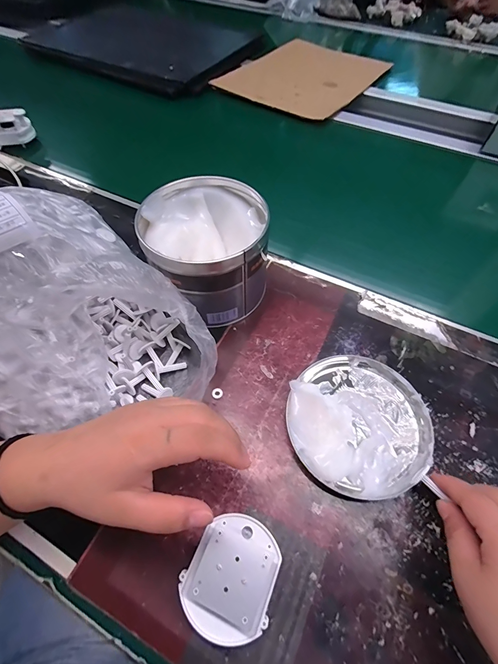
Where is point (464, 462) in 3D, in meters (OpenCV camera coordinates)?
(0.192, 0.116, 0.284)

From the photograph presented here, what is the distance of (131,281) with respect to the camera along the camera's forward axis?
0.868ft

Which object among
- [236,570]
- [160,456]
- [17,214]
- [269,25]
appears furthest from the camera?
[269,25]

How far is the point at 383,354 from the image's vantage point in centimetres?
34.0

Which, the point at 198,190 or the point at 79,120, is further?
the point at 79,120

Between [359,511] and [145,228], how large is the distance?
33.5 centimetres

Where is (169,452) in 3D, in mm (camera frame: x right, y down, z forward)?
(-47, 71, 187)

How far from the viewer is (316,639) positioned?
221mm

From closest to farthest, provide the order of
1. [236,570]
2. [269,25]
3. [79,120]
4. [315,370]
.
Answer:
[236,570] → [315,370] → [79,120] → [269,25]

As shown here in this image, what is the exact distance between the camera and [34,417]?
0.269m

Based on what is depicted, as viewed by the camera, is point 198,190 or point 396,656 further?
point 198,190

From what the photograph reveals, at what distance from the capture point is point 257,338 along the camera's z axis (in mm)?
349

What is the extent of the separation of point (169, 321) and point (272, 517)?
8.10 inches

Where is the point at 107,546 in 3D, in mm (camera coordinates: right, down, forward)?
(-112, 169, 250)

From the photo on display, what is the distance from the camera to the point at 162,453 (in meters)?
0.187

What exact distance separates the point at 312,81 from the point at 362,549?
0.859m

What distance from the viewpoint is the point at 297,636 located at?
8.71 inches

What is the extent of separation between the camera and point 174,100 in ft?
2.219

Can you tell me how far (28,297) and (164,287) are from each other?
0.108 metres

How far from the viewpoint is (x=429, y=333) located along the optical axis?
35.5cm

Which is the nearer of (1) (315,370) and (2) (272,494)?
(2) (272,494)

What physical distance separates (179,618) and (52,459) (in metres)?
0.145

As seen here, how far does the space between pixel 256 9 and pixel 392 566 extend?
1450mm
